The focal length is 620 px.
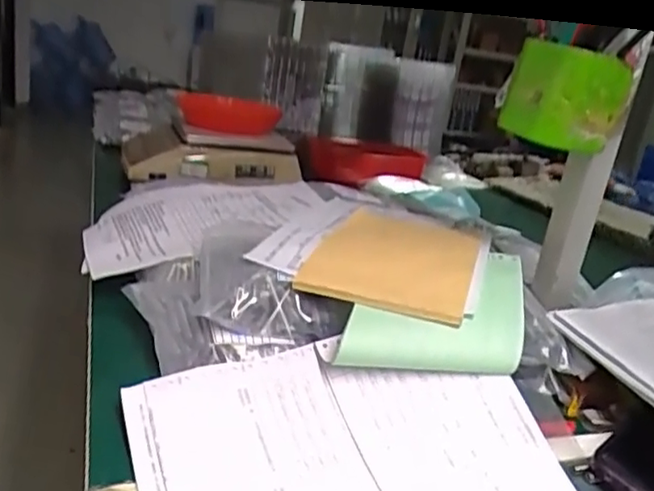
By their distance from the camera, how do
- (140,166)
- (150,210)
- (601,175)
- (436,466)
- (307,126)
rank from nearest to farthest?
(436,466)
(601,175)
(150,210)
(140,166)
(307,126)

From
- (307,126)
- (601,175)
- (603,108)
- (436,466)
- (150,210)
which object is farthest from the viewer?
(307,126)

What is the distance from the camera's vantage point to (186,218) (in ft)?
2.633

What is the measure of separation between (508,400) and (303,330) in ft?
0.588

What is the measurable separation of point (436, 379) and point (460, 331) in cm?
4.4

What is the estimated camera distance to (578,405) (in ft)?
1.913

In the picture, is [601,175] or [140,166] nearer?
[601,175]

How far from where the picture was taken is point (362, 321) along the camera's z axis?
1.669 ft

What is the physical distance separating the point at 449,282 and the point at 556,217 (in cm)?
14.6

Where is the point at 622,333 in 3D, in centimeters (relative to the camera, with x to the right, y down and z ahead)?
(28.3, 8.4, 59.4)

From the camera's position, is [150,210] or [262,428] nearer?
[262,428]

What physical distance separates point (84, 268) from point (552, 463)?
0.519 meters

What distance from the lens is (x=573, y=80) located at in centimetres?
53.0

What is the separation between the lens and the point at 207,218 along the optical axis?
2.680ft

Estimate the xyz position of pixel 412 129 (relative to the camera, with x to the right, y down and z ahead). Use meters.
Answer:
(0.252, -0.340, 1.818)

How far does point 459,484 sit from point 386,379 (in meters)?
0.096

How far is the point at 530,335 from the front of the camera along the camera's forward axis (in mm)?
553

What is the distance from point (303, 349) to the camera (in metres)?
0.521

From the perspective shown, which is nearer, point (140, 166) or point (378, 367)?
point (378, 367)

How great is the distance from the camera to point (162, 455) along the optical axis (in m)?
0.426

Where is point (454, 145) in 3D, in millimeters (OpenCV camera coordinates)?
(440, -345, 2144)

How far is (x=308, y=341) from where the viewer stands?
21.22 inches

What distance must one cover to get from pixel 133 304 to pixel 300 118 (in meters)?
1.255
